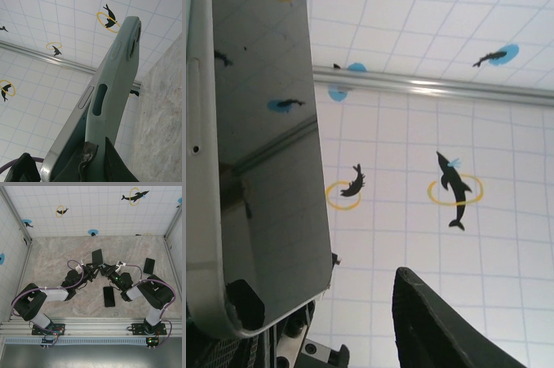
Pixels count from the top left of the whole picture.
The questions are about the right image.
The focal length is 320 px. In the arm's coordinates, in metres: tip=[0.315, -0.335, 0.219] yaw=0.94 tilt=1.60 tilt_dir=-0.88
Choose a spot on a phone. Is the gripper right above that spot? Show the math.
Phone: pixel (267, 142)
Where the gripper would land: (271, 283)
Error right in the image ≈ 0.029 m
Error up in the image ≈ -0.031 m (as if seen from straight overhead; perspective puts the point's pixel above the landing spot)
Image right, in the arm's axes = (cos(yaw), sin(yaw)) = (cos(0.94), sin(0.94)) = (0.590, 0.808)
Image up, in the arm's axes = (-sin(yaw), cos(yaw)) = (-0.808, 0.590)
Move = error right × image right + error up × image up = 0.029 × (0.590, 0.808) + (-0.031) × (-0.808, 0.590) = (0.042, 0.005) m
Goal = tip + move = (0.315, -0.335) + (0.042, 0.005) = (0.357, -0.330) m
Distance to move = √(0.042² + 0.005²) = 0.042 m
Lined up (within 0.02 m)? 0.042 ≥ 0.02, so no
